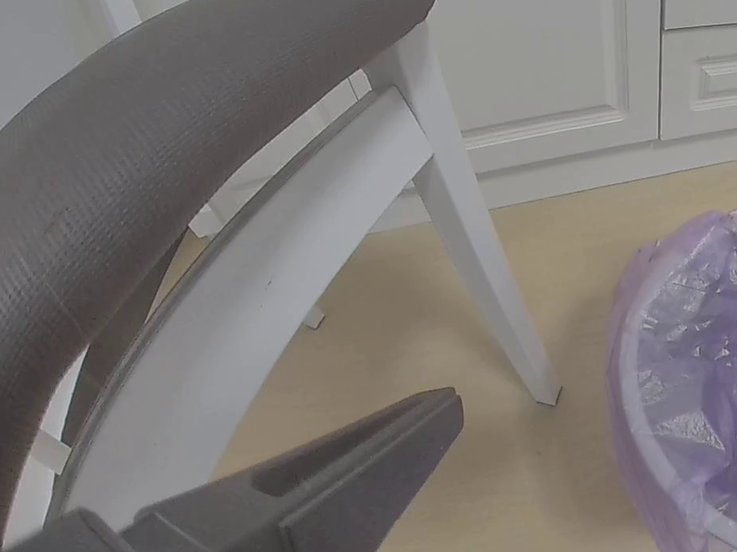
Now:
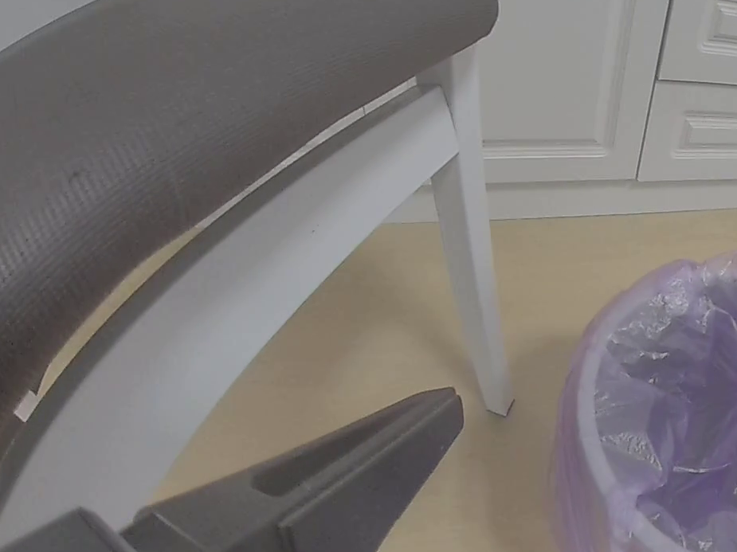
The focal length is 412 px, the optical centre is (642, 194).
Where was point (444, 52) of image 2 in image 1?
[376, 50]
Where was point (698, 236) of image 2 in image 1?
[733, 188]
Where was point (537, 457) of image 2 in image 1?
[591, 442]
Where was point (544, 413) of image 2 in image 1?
[593, 395]
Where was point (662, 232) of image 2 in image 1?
[695, 190]
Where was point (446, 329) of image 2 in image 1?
[486, 322]
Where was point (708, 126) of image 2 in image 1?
[727, 71]
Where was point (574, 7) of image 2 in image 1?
out of view
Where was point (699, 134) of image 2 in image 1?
[718, 81]
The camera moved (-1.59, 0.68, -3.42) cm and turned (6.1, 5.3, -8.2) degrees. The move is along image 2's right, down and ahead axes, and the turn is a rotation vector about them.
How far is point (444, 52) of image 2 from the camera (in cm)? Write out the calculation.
Same point in image 1: (376, 50)
Lens distortion: too large to triangulate
Depth by eye ≈ 14.5 cm
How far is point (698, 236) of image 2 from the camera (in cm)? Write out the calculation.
Same point in image 1: (733, 188)
Lens distortion: small
Without the rotation = (733, 188) rotated by (-6.1, -5.3, 8.2) degrees = (691, 242)
Disparity in x = 691 - 698 = -7 px, too small to triangulate
Depth by eye ≈ 72.6 cm
